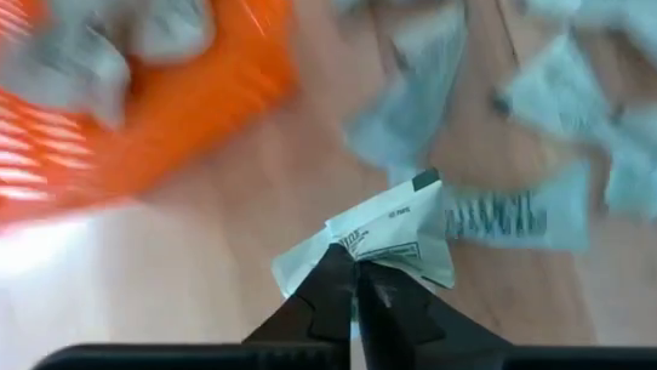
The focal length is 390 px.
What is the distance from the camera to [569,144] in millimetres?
128

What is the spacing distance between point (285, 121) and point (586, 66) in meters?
0.101

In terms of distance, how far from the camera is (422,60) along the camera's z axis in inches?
5.25

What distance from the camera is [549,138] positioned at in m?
0.129

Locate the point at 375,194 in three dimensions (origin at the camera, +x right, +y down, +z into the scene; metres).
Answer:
(0.016, 0.004, 0.139)

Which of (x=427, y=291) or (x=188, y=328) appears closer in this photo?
(x=427, y=291)

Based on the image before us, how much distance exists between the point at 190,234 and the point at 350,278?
0.297 ft

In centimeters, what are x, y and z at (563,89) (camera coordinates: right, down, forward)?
(7.3, -3.0, 12.4)

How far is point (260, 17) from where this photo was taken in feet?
0.509

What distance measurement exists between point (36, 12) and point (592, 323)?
243 millimetres

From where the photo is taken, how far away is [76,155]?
14.9 centimetres

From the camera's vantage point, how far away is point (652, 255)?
0.391 feet

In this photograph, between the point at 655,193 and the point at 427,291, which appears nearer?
the point at 427,291

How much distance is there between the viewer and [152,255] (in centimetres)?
15.6

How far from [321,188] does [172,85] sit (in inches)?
2.99

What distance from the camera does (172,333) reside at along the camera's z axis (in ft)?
0.493

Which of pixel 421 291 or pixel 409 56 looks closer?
pixel 421 291
